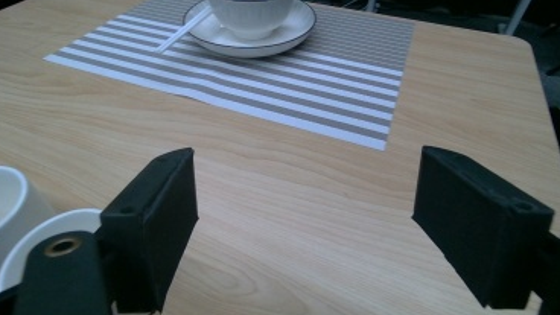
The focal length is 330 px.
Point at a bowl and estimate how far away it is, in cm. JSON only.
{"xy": [250, 14], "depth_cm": 40.2}
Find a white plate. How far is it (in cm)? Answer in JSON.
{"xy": [254, 49], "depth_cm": 40.3}
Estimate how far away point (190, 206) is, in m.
0.093
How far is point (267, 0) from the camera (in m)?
0.393
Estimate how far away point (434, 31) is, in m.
0.502
